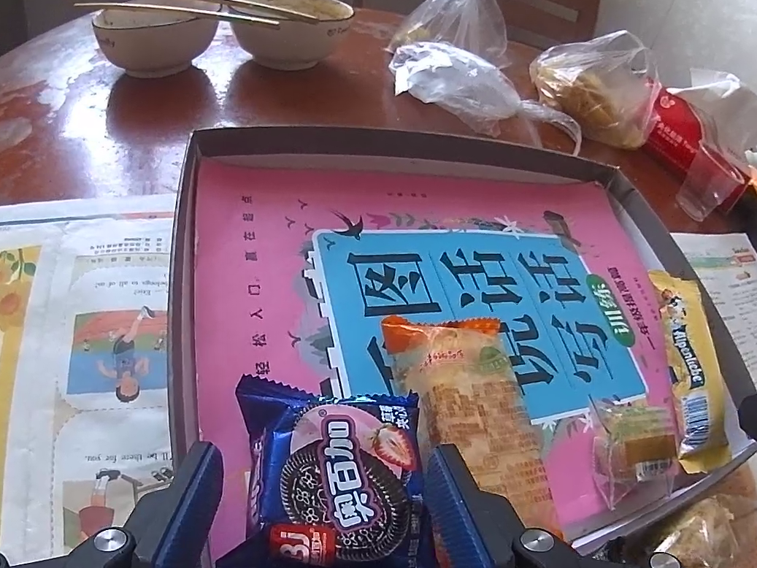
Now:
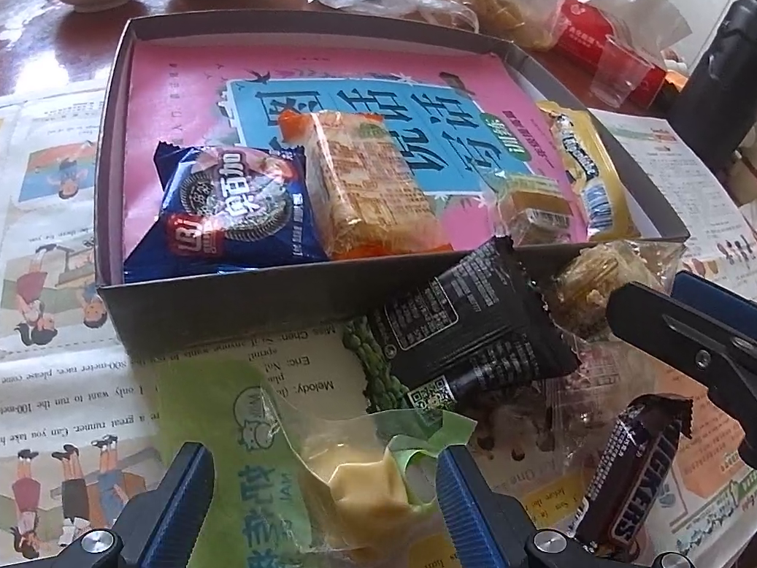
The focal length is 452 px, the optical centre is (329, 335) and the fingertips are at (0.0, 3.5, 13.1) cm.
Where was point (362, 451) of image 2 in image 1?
out of view
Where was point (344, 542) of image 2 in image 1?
out of view
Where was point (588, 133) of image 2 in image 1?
[698, 322]
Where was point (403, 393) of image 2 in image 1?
out of view
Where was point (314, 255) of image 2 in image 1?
out of view
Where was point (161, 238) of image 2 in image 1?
[262, 547]
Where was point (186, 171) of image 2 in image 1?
[284, 448]
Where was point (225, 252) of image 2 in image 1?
[335, 566]
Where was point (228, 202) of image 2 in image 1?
[338, 504]
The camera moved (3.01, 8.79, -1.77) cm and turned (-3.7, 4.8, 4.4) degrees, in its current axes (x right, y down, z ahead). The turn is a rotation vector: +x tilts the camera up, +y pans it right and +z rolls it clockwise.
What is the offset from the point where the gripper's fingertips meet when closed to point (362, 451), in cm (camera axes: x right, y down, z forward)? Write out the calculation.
In image 1: out of view, so can't triangulate
Estimated depth ≈ 13.2 cm
Right of the camera = (x - centre x) × depth / focal length = (362 - 329) × 13.2 / 452 = 1.0 cm
Down from the camera = (y - centre y) × depth / focal length = (451 - 335) × 13.2 / 452 = 3.4 cm
Offset = (right, down, depth) - fingertips = (1.0, 3.4, 13.2) - (0.0, 3.5, 13.1) = (1.0, -0.1, 0.1) cm
Would the fingertips close on that exact spot? yes
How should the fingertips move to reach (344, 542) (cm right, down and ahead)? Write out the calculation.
In image 1: out of view, so can't triangulate
Estimated depth ≈ 12.1 cm
Right of the camera ≈ 0.5 cm
Down from the camera ≈ 6.0 cm
Offset = (right, down, depth) - fingertips = (0.5, 6.0, 12.1) - (0.0, 3.5, 13.1) = (0.5, 2.5, -1.0) cm
Would the fingertips close on that exact spot? no
